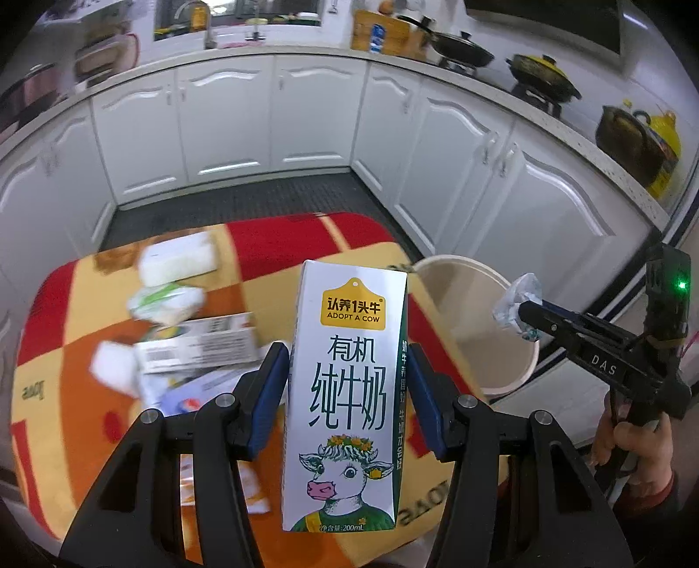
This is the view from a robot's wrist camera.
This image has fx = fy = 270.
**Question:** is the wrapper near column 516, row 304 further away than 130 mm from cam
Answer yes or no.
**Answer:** yes

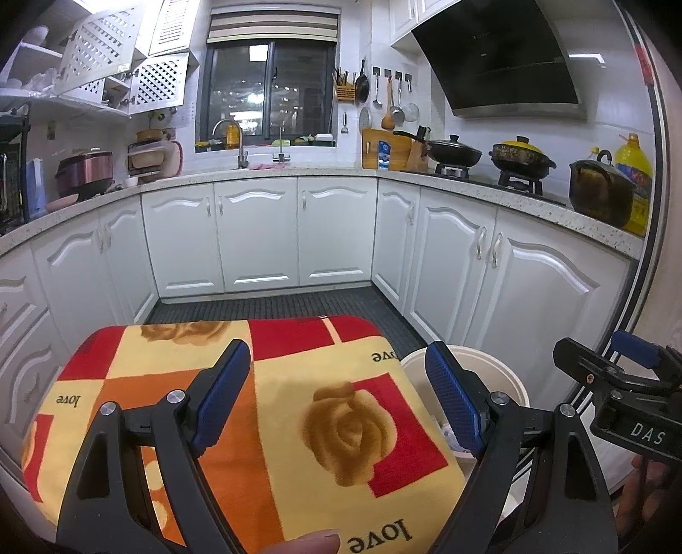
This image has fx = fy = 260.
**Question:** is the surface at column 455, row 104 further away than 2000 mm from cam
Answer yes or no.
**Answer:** no

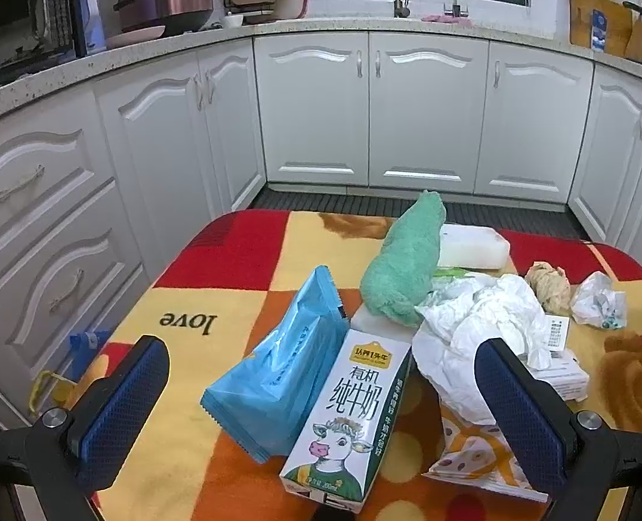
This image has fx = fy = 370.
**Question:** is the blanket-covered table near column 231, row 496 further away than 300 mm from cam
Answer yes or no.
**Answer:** no

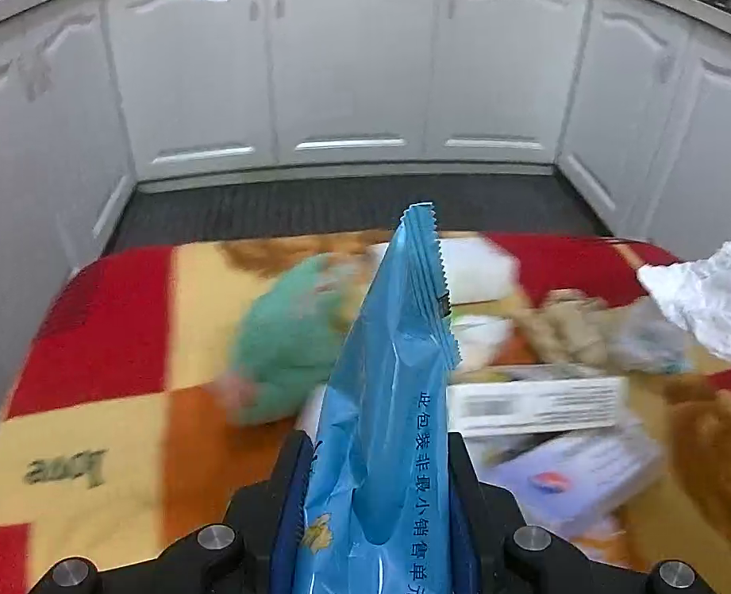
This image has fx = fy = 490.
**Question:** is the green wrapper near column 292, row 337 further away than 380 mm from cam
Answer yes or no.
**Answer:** no

